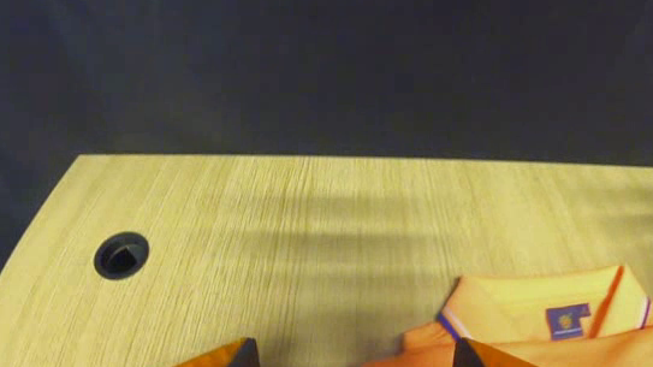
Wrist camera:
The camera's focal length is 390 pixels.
Operator: Camera distance of the spot at 221,302?
Robot: 26.4 centimetres
Operator: what is distance of the spot at 520,29 to the camera
Robot: 23.3 centimetres
Operator: Is the distance from the camera to the spot at 164,191 smaller than the distance from the camera to the spot at 462,94? Write 1 for yes and 0 for no.
Robot: 0
Operator: What's the distance from my viewpoint to the spot at 498,99?
Robot: 28.9 centimetres
Operator: Work out how far the spot at 73,244 is from the camera's viewpoint.
Robot: 31.1 centimetres
